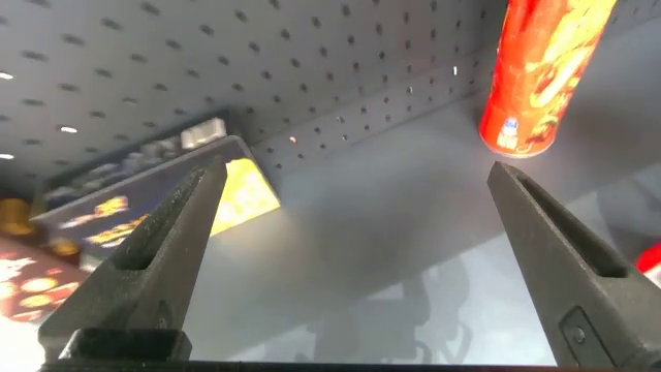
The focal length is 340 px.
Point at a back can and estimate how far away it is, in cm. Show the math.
Location: (541, 71)
Opposite edges: (497, 59), (577, 82)
Apparent size = √((577 − 497)² + (82 − 59)²) = 83 px
True size ≈ 6.3 cm
Depth = focal length × true size / apparent size = 340 × 6.3 / 83 = 25.8 cm
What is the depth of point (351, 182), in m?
0.342
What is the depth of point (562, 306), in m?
0.084
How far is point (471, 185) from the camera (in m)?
0.313
